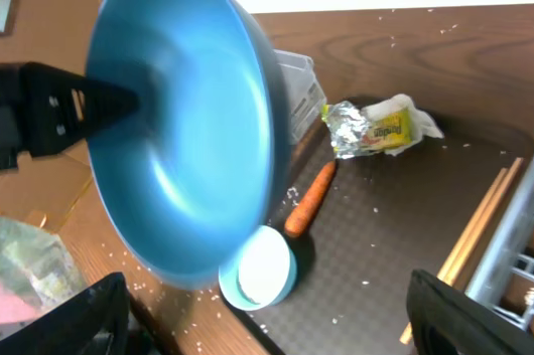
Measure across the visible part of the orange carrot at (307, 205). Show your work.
Actual size ≈ 13.4 cm
Opposite edges: (288, 235), (336, 164)
Size in the image = √((336 - 288)² + (235 - 164)²) = 86 px
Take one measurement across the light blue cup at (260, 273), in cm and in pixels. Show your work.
Actual size ≈ 11.7 cm
Opposite edges: (231, 304), (287, 246)
Size in the image = √((287 - 231)² + (304 - 246)²) = 81 px
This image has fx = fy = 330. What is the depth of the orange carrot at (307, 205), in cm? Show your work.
Distance = focal length × actual size / size in the image = 330 × 13.4 / 86 = 51.4 cm
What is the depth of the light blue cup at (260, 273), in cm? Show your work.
Distance = focal length × actual size / size in the image = 330 × 11.7 / 81 = 47.7 cm
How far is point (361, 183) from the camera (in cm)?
48.7
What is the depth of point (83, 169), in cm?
93.6
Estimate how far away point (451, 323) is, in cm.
7.2
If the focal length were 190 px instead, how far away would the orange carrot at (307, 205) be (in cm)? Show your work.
Distance = focal length × actual size / size in the image = 190 × 13.4 / 86 = 29.6 cm
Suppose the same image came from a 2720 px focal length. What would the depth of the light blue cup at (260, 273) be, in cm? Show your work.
Distance = focal length × actual size / size in the image = 2720 × 11.7 / 81 = 392.9 cm
